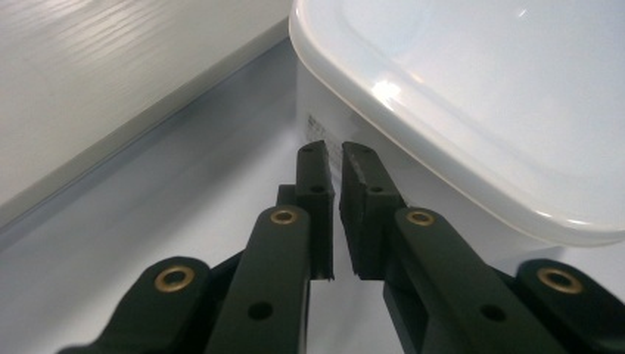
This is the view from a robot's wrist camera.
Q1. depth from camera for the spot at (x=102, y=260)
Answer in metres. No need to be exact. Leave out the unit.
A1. 0.12

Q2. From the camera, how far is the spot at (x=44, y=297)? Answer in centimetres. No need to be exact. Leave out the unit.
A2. 11

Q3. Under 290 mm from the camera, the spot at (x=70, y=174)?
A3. yep

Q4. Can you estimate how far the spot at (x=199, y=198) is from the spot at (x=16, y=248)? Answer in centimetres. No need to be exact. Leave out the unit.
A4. 7

